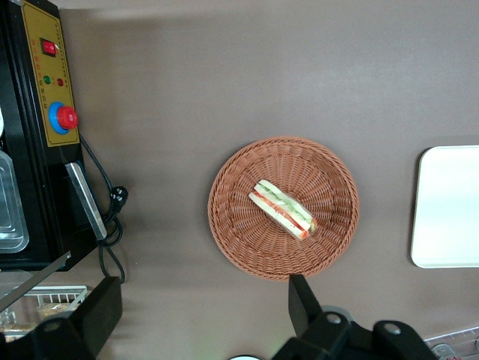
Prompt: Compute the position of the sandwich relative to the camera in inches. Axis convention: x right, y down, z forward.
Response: 3.0, 1.8, 20.7

